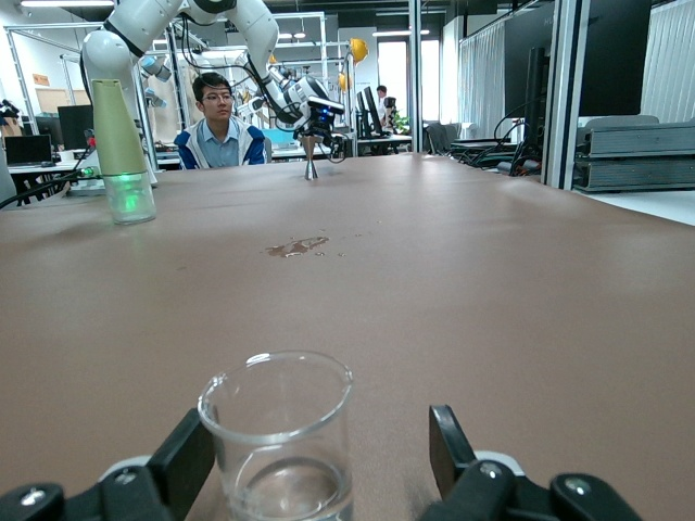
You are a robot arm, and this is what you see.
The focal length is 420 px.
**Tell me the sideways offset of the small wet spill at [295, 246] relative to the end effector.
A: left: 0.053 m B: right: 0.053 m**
A

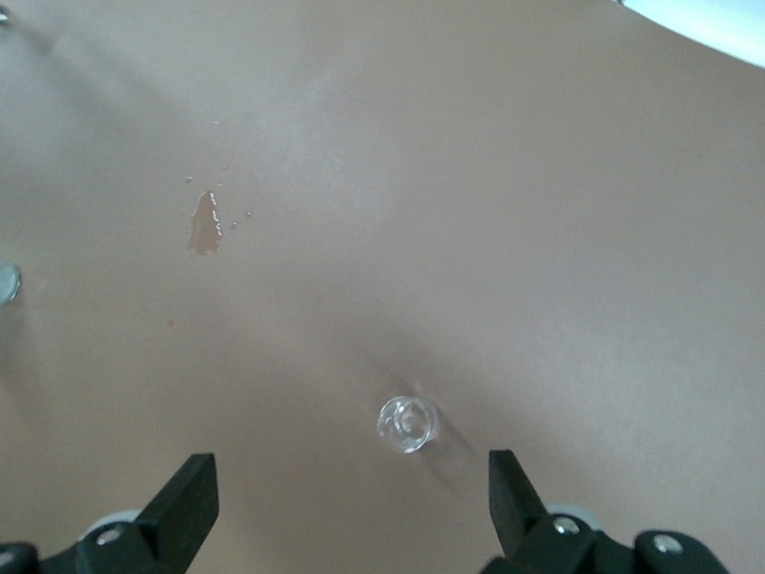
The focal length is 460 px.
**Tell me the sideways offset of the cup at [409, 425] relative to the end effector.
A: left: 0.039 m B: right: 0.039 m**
B

